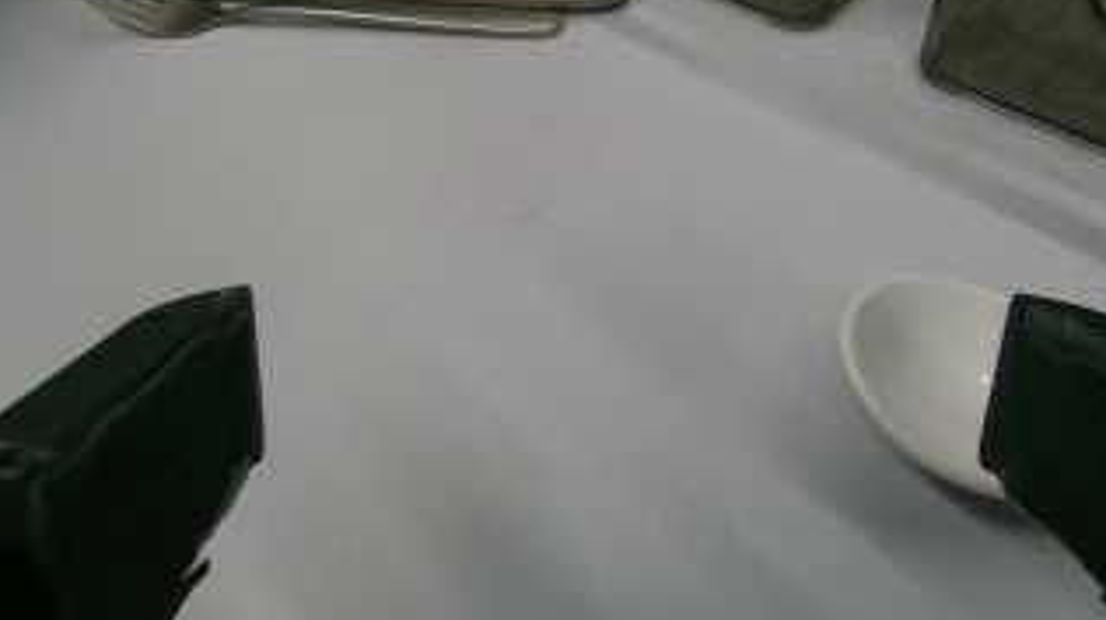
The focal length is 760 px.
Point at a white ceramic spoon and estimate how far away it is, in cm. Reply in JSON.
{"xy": [925, 320], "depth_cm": 14.3}
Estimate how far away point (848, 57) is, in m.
0.213
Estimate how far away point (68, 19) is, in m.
0.297
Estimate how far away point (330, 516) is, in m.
0.148
